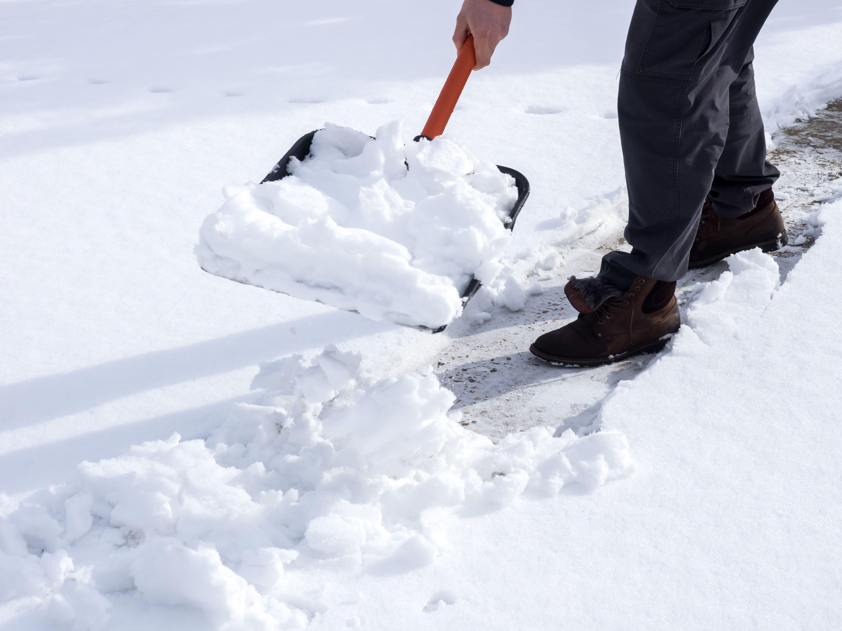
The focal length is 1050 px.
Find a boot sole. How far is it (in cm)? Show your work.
Pixel: (599, 359)
Edges: (535, 356), (669, 341)
Apparent size = sqrt((669 - 535)^2 + (356 - 341)^2) = 135 px
True size: about 26.8 cm
Depth = focal length * true size / apparent size = 1050 * 26.8 / 135 = 208.4 cm
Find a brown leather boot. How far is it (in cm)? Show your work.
Pixel: (615, 328)
Edges: (538, 357), (676, 301)
Apparent size = sqrt((676 - 538)^2 + (357 - 301)^2) = 149 px
True size: about 29.7 cm
Depth = focal length * true size / apparent size = 1050 * 29.7 / 149 = 209.3 cm
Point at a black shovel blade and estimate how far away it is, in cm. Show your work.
Pixel: (513, 215)
Edges: (280, 160), (513, 228)
Apparent size = sqrt((513 - 280)^2 + (228 - 160)^2) = 243 px
True size: about 43.6 cm
Depth = focal length * true size / apparent size = 1050 * 43.6 / 243 = 188.4 cm
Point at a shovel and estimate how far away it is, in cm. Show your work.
Pixel: (429, 134)
Edges: (298, 139), (528, 182)
Apparent size = sqrt((528 - 298)^2 + (182 - 139)^2) = 234 px
True size: about 42.5 cm
Depth = focal length * true size / apparent size = 1050 * 42.5 / 234 = 190.7 cm
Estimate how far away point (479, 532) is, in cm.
167.0
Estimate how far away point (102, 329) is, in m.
2.11
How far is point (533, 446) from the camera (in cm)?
181.9
